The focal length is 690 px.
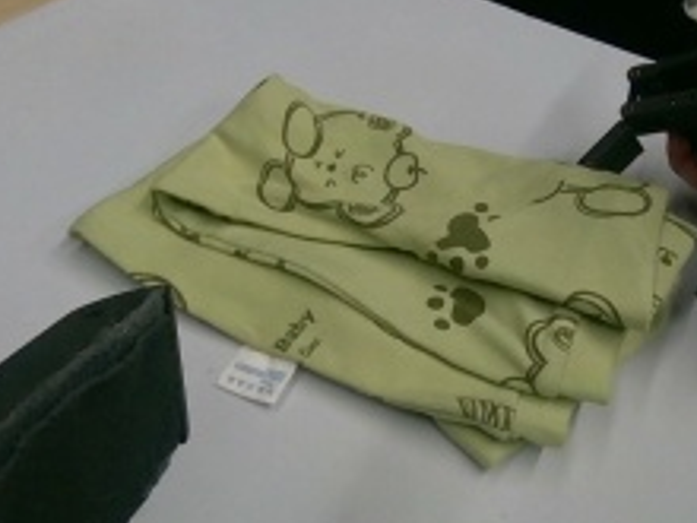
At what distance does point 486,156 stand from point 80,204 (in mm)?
196

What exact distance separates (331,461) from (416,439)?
0.034m

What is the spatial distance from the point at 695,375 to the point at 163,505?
22.9cm

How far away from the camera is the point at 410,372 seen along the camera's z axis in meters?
0.273

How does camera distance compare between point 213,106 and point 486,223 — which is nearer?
point 486,223

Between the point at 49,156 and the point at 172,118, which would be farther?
the point at 172,118

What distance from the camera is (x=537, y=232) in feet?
0.982

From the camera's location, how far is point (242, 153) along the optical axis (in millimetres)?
350

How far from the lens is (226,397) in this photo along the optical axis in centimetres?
27.4

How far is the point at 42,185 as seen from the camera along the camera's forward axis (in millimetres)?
347

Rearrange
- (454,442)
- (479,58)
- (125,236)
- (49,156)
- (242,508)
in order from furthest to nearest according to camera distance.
(479,58) > (49,156) > (125,236) > (454,442) > (242,508)

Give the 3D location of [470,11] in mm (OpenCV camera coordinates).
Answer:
(94, -192, 519)

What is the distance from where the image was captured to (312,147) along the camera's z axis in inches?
13.87

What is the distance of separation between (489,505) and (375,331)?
3.23 inches

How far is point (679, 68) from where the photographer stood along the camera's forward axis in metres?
0.334

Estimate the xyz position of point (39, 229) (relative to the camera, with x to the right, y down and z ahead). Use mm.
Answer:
(-135, -14, 328)

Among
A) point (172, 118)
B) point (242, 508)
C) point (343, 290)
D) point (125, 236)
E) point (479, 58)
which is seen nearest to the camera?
point (242, 508)

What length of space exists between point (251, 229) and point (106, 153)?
0.329 feet

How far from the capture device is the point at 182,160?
338 millimetres

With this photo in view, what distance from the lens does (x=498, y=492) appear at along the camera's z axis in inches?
9.96

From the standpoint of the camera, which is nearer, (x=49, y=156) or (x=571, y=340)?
(x=571, y=340)

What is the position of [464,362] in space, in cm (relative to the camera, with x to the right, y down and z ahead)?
(4.7, 4.1, 27.6)

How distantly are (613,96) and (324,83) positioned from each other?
198 mm
